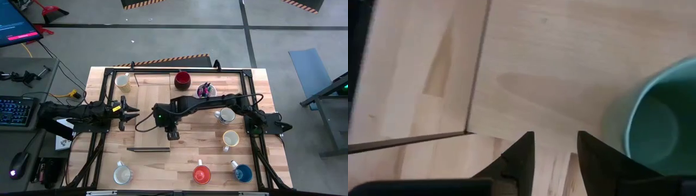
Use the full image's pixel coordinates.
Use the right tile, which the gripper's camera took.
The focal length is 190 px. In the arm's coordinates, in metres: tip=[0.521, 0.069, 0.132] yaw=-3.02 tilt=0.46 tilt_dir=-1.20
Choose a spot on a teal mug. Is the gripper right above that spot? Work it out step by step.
Teal mug: pixel (677, 112)
Going straight down, the gripper lands at: (560, 133)
Offset right in the image ≈ 0.110 m
Offset up in the image ≈ 0.021 m
Image right, in the arm's axes = (cos(yaw), sin(yaw)) = (cos(-3.02), sin(-3.02)) = (-0.993, -0.121)
Image up, in the arm's axes = (-sin(yaw), cos(yaw)) = (0.121, -0.993)
Move = offset right * image right + offset up * image up = 0.110 * (-0.993, -0.121) + 0.021 * (0.121, -0.993) = (-0.107, -0.034) m
Target = tip + move = (0.521, 0.069) + (-0.107, -0.034) = (0.414, 0.035) m
Length of the move = sqrt((-0.107)^2 + (-0.034)^2) = 0.112 m
Lined up (within 0.02 m)? 0.112 >= 0.02, so no
